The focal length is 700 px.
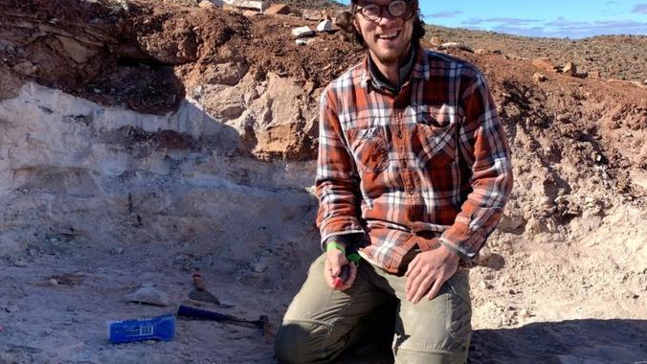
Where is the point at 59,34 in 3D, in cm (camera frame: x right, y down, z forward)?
(-180, -101, 492)

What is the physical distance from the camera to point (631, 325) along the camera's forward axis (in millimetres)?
3598

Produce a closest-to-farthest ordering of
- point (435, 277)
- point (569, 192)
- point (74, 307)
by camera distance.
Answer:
point (435, 277), point (74, 307), point (569, 192)

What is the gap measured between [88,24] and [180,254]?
5.90ft

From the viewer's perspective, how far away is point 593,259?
413 centimetres

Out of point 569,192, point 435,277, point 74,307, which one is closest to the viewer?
point 435,277

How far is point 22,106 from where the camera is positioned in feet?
15.0

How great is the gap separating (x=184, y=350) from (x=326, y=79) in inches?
96.8

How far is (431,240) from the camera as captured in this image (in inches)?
121

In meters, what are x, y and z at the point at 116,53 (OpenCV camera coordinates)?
(-1.49, -0.93, 5.15)

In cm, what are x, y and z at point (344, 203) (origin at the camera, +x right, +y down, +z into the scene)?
(10, 10, 328)

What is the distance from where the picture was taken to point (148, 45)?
5.13m

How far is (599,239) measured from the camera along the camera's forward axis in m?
4.20

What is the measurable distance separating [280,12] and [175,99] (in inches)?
70.5

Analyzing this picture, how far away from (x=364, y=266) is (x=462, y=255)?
508 mm

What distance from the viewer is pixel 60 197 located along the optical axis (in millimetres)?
4555

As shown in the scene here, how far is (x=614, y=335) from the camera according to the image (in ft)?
11.5

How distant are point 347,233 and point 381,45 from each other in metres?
0.85

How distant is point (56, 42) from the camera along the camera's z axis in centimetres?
490

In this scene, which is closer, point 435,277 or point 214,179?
point 435,277

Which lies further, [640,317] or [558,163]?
[558,163]

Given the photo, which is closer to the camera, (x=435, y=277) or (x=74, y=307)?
(x=435, y=277)

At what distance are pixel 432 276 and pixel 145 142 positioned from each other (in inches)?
103
